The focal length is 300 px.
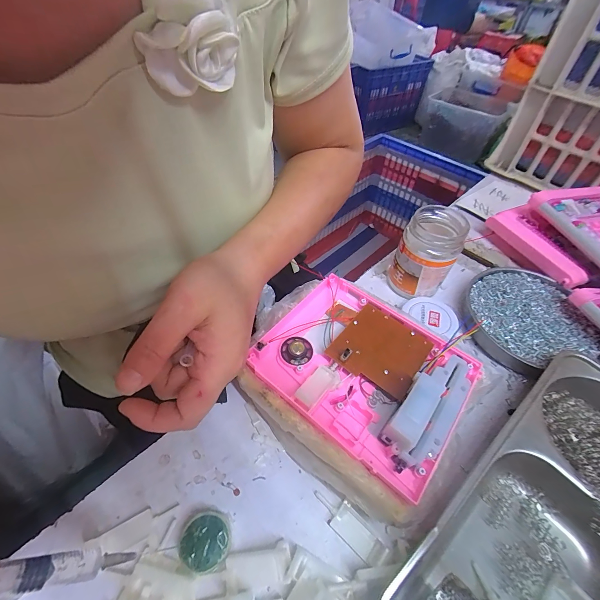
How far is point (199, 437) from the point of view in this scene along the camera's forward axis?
0.253 metres

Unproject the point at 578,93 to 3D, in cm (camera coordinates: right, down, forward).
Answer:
(39.4, -29.3, 42.2)

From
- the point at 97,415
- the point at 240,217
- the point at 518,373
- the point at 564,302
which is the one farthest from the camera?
the point at 97,415

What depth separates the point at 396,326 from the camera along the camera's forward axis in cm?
28.7

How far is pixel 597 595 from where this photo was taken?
192 mm

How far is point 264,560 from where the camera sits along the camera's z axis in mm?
194

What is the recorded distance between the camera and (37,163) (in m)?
0.166

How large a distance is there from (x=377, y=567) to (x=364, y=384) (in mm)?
119

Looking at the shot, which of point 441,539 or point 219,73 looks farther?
point 441,539

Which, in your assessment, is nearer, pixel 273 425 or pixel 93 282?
pixel 93 282

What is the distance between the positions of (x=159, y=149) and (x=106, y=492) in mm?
250

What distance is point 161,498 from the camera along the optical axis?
0.224 meters

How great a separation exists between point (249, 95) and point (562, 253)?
1.264ft

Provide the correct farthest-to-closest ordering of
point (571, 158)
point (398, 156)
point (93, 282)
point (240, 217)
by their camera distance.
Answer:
point (398, 156)
point (571, 158)
point (240, 217)
point (93, 282)

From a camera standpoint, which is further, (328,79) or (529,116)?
(529,116)

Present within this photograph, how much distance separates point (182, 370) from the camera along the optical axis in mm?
202

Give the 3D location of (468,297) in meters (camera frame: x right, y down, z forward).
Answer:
(0.191, -0.003, 0.338)

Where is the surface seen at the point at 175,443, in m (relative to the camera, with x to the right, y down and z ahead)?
(-0.104, 0.119, 0.248)

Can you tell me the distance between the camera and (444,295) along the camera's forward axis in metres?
0.360

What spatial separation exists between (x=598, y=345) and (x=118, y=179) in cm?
44.8

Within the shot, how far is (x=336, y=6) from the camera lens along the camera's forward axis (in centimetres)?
21.4

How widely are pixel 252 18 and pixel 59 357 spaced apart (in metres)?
0.379

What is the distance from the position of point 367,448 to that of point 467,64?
2733mm
